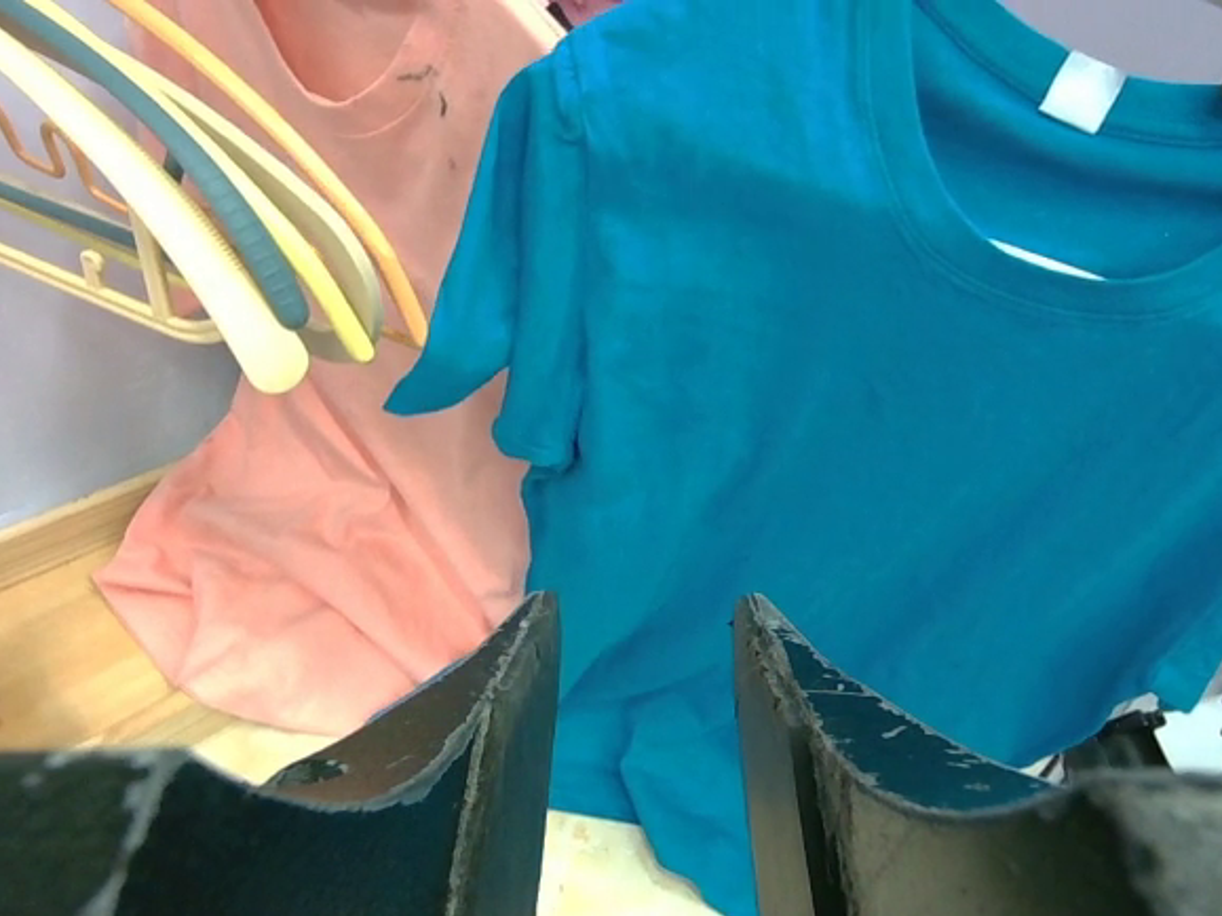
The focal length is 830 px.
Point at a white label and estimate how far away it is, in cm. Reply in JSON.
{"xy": [1085, 85], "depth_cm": 32.1}
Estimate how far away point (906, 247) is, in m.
0.338
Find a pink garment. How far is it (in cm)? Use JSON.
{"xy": [334, 547], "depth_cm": 64.2}
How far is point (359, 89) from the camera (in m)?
0.429
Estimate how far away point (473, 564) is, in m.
0.581
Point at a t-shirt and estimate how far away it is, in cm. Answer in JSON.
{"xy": [1005, 475], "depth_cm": 40.1}
